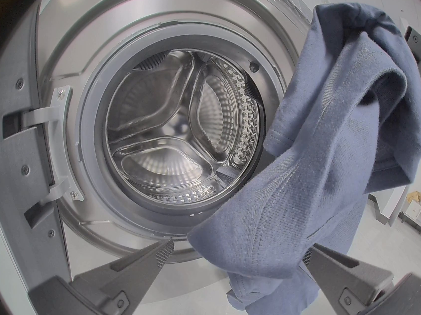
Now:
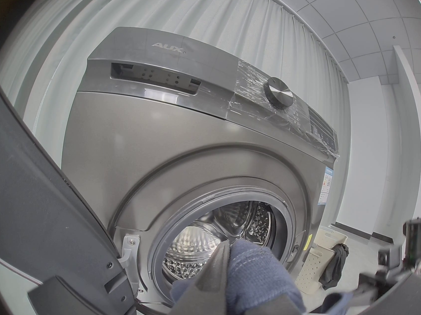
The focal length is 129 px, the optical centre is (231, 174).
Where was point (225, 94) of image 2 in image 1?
out of view
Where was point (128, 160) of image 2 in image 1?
out of view
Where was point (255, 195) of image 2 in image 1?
[235, 38]
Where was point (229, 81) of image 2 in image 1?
out of view
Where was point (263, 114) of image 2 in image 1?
out of view
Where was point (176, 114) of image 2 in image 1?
out of view
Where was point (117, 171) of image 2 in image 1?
out of view
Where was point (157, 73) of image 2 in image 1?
out of view
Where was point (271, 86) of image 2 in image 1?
out of view
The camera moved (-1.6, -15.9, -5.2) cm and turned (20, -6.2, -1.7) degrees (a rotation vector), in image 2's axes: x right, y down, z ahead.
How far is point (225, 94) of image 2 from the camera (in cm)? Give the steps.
Match in image 1: out of view, so can't triangulate
Estimated depth ~ 15.8 cm
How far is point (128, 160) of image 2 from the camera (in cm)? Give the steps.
Match in image 1: out of view, so can't triangulate
Estimated depth ~ 12.7 cm
